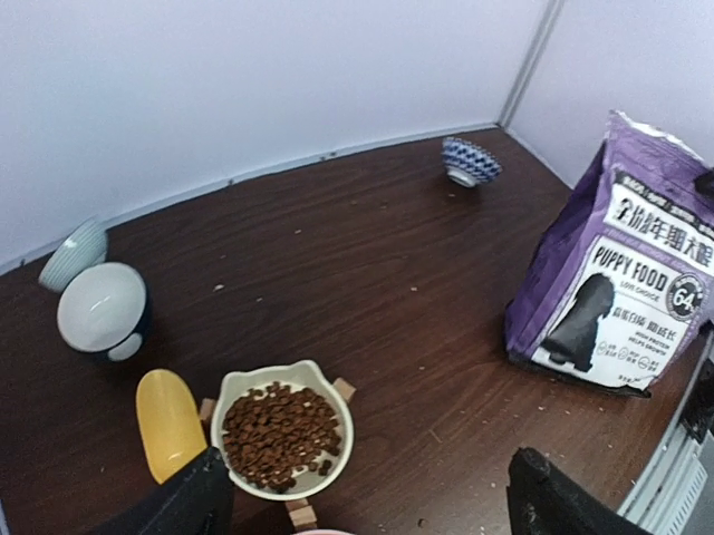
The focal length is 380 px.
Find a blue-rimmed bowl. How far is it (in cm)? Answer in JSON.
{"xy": [472, 166], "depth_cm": 58.8}
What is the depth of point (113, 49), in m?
0.317
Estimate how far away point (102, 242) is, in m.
0.381
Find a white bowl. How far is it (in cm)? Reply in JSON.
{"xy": [83, 250], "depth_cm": 34.8}
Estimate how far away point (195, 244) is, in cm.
47.5
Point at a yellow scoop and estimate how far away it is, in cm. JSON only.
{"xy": [170, 424], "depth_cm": 29.5}
